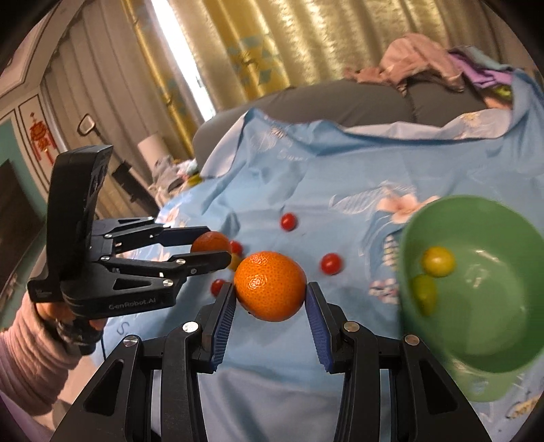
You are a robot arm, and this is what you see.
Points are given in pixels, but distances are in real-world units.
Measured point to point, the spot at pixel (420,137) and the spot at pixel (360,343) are 558 mm apart.
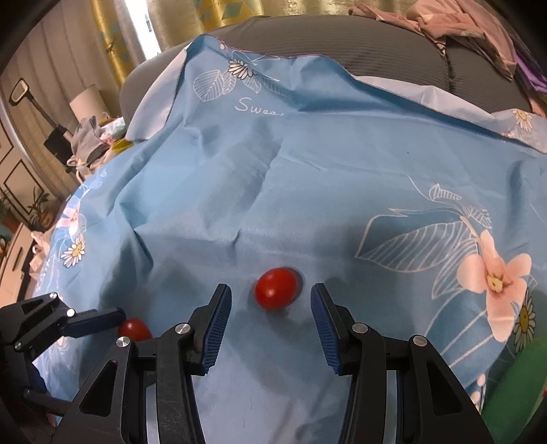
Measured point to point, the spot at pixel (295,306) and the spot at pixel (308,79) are 316 mm apart.
